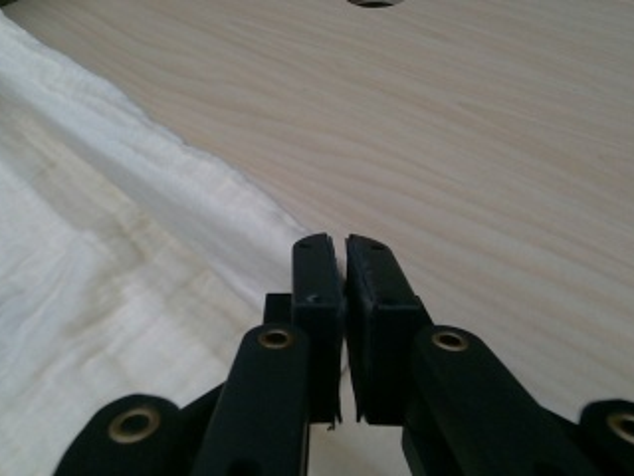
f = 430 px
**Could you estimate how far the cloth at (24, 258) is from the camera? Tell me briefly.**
18.9 cm or so.

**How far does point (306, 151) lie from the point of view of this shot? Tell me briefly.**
The camera is 22.4 cm from point (306, 151).

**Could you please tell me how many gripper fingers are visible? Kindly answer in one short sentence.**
There are two gripper fingers visible.

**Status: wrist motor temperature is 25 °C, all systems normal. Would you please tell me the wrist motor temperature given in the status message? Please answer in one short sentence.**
The wrist motor temperature is 25 °C.

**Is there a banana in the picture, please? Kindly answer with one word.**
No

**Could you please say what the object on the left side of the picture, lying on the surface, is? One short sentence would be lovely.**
It is a white cloth.

